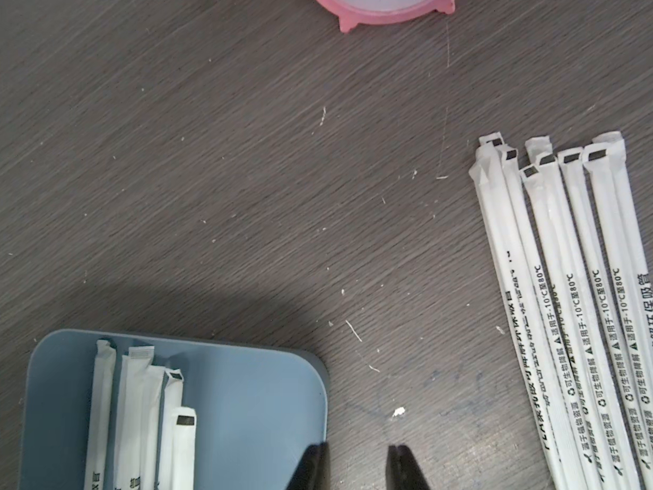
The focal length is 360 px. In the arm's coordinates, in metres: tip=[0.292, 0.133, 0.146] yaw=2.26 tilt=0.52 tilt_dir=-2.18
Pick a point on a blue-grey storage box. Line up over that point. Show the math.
Blue-grey storage box: pixel (253, 392)
Spot straight below the gripper: (402, 351)
Offset right in the image: about -0.098 m
Offset up in the image: about -0.028 m
Image right, in the arm's axes = (cos(yaw), sin(yaw)) = (cos(2.26), sin(2.26)) = (-0.636, 0.772)
Image up, in the arm's axes = (-sin(yaw), cos(yaw)) = (-0.772, -0.636)
Move = offset right * image right + offset up * image up = -0.098 * (-0.636, 0.772) + (-0.028) * (-0.772, -0.636) = (0.084, -0.058) m
Goal = tip + move = (0.292, 0.133) + (0.084, -0.058) = (0.376, 0.075) m
Distance to move = sqrt(0.084^2 + (-0.058)^2) = 0.102 m
Lined up before the move (within 0.02 m)? 0.102 >= 0.02, so no
